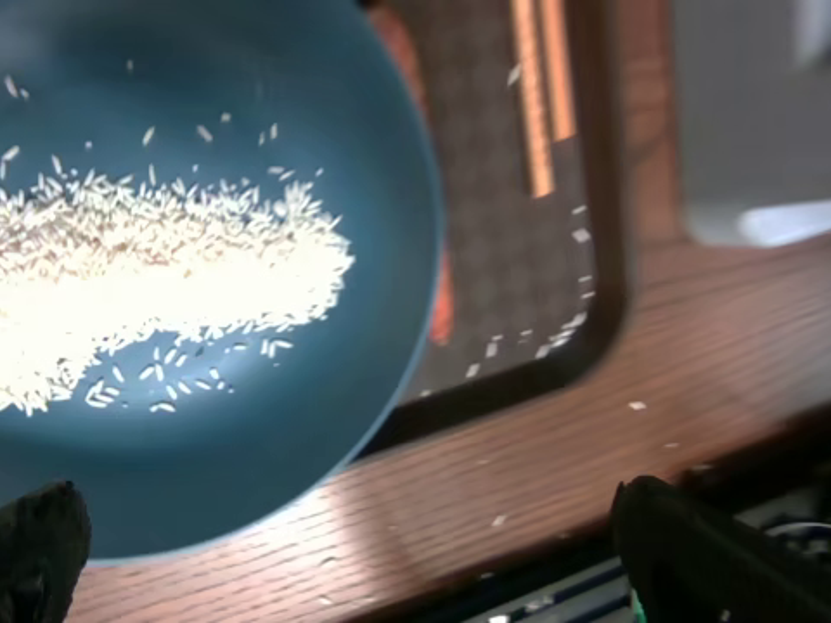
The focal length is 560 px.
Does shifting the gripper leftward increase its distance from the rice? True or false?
False
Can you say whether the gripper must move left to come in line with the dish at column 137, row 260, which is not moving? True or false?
True
